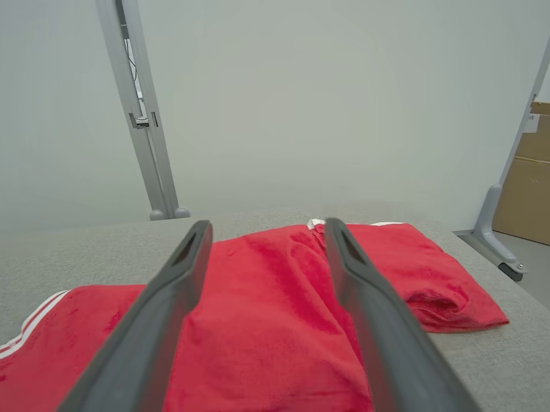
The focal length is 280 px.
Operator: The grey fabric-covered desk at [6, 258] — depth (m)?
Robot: 0.378m
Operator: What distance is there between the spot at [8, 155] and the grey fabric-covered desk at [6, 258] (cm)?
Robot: 42.6cm
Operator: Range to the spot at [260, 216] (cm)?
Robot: 49.3cm
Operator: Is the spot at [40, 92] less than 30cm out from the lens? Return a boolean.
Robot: false
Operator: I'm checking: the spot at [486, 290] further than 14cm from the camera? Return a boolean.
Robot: true
